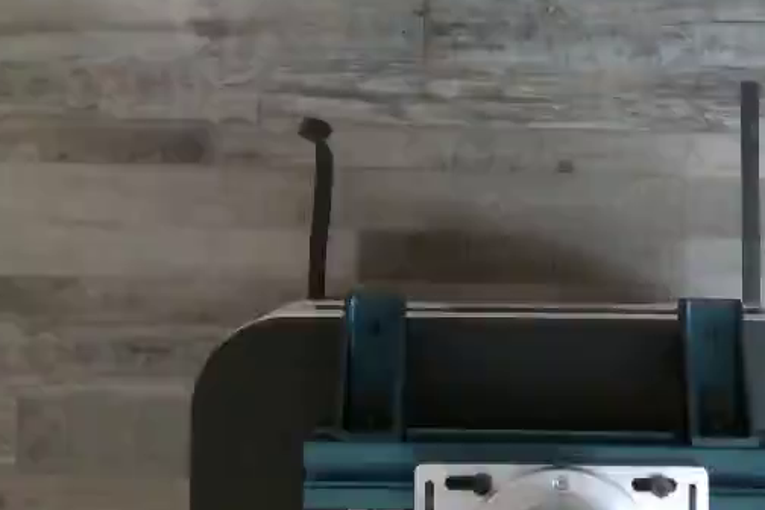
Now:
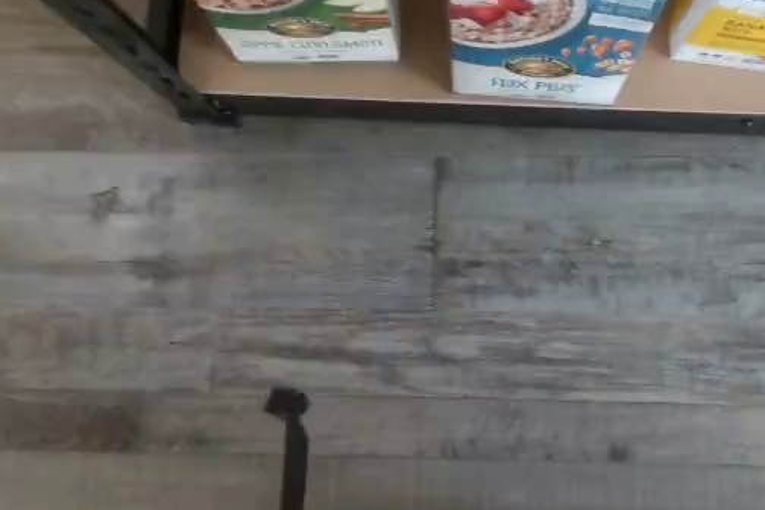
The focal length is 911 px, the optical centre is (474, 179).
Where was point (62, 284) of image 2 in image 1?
[140, 40]
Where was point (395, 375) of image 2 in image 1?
[397, 109]
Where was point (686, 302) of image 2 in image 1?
[620, 55]
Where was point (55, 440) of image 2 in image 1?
[142, 156]
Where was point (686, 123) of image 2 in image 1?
out of view
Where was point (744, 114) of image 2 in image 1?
out of view
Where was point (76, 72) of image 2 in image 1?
out of view
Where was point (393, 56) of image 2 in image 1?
out of view
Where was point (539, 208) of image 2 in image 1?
out of view
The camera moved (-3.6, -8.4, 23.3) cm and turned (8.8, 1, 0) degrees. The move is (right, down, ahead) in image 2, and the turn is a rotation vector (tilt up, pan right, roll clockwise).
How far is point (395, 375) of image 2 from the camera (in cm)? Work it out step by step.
Same point in image 1: (397, 109)
Lens distortion: small
Without the rotation = (397, 109) rotated by (-8.8, -1, 0) degrees = (381, 249)
Parallax in y = 249 - 375 = -126 px
Pixels from centre = 249 - 179 = 70 px
Depth = (focal length * move down - pixels from centre * move ahead) / parallax = (911 * (-8.4) - 70 * 23.3) / (-126) = (-7652.4 - 1631) / (-126) = -9283.4 / (-126) = 73.7 cm
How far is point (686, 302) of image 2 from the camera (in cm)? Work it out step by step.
Same point in image 1: (620, 55)
Lens distortion: small
Without the rotation = (620, 55) rotated by (-8.8, -1, 0) degrees = (602, 196)
Parallax in y = 196 - 302 = -106 px
Pixels from centre = 196 - 179 = 17 px
Depth = (focal length * move down - pixels from centre * move ahead) / parallax = (911 * (-8.4) - 17 * 23.3) / (-106) = (-7652.4 - 396.1) / (-106) = -8048.5 / (-106) = 75.9 cm
